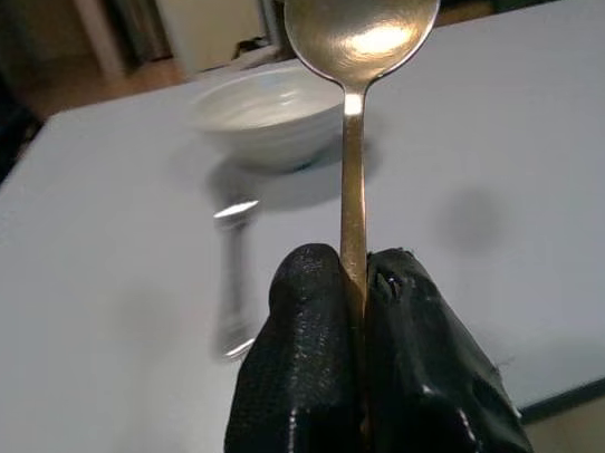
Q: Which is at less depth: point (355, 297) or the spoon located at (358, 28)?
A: Point (355, 297).
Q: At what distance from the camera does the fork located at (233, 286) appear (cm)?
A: 29.4 cm.
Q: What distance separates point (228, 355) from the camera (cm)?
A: 24.7 cm.
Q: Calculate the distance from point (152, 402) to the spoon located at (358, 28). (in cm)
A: 19.8 cm.
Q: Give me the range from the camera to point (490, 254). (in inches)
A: 11.1 in.
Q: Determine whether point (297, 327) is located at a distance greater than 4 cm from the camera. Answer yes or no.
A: Yes.
